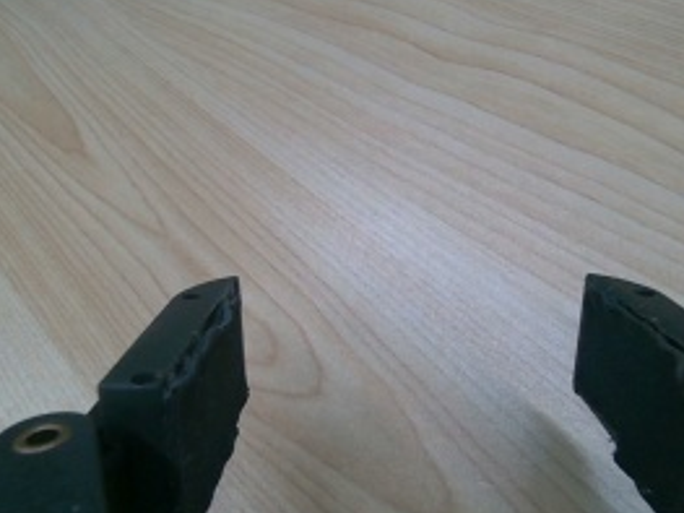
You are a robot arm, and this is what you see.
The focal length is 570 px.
> Which one's nearer, the surface at (526, 311) or the surface at (641, 402)?
Comparing the surface at (526, 311) with the surface at (641, 402), the nearer to the camera is the surface at (641, 402).
> need distance the surface at (276, 490) to the surface at (641, 402)
Answer in cm.
The distance of the surface at (276, 490) from the surface at (641, 402) is about 7.1cm.
> Which is further into the scene, the surface at (521, 1) or the surface at (674, 488)?
As for the surface at (521, 1) and the surface at (674, 488), the farther away is the surface at (521, 1).
> Which is more close to camera, the surface at (672, 459) or the surface at (276, 490)?
Comparing how far the surface at (672, 459) and the surface at (276, 490) are from the camera, the nearer is the surface at (672, 459).
> What distance separates the surface at (474, 266) from the camera, in cm?
Judging by eye, the surface at (474, 266) is 13.9cm from the camera.
> distance from the surface at (672, 459) to the surface at (474, 266), in cm?
Measured in 3D, the distance from the surface at (672, 459) to the surface at (474, 266) is 7.5cm.
